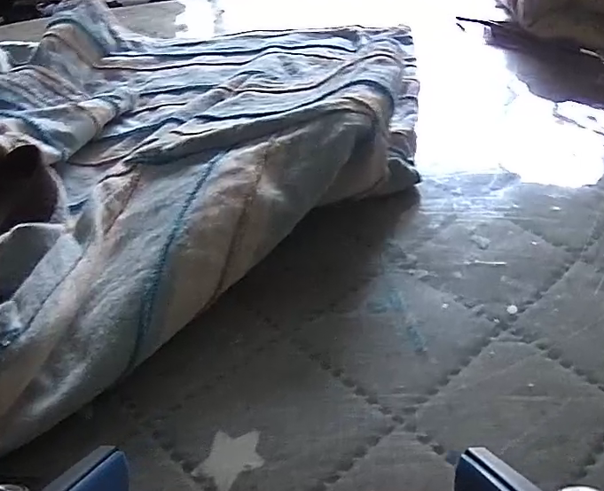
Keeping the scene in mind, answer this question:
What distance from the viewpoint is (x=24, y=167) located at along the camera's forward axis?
0.26 m

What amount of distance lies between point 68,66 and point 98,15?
6.6cm

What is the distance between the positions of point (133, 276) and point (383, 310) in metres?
0.09

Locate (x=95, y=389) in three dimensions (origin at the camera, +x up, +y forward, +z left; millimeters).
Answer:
(-43, 187, 62)

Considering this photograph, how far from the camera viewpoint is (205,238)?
216mm

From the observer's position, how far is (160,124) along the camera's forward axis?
1.096 ft

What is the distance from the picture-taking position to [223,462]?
17.6cm

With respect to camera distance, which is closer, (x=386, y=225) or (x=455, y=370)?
(x=455, y=370)

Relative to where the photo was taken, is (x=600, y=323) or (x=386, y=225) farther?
(x=386, y=225)

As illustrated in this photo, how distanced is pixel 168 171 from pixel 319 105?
0.219 feet

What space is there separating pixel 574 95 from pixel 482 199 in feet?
0.50

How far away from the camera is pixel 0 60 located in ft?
1.43

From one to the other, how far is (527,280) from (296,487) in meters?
0.12

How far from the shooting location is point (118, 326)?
0.638 ft

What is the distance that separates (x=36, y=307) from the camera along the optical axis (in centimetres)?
18.7

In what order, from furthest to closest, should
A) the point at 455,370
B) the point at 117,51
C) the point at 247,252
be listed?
the point at 117,51 → the point at 247,252 → the point at 455,370

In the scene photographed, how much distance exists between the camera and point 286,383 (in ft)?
0.65

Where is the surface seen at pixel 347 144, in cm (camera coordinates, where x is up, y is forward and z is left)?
(3.8, 24.4, -1.7)

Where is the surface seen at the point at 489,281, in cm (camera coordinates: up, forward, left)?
(-1.3, 23.4, -6.9)

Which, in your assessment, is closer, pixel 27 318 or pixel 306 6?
pixel 27 318

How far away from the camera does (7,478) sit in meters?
0.17

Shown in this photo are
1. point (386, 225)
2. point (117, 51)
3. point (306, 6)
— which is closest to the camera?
point (386, 225)

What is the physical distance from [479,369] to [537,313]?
0.04 metres
